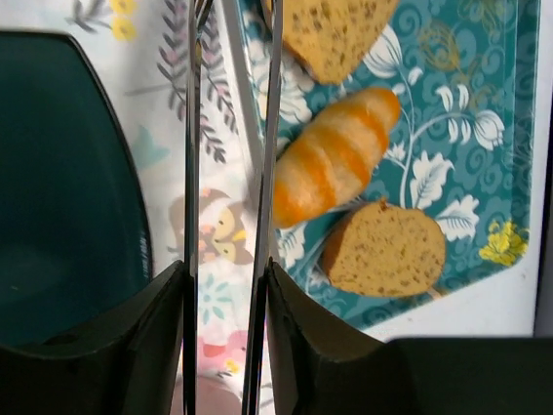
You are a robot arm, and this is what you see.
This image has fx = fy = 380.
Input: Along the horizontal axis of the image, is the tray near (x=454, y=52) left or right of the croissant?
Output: right
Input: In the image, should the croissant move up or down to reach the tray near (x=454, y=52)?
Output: up
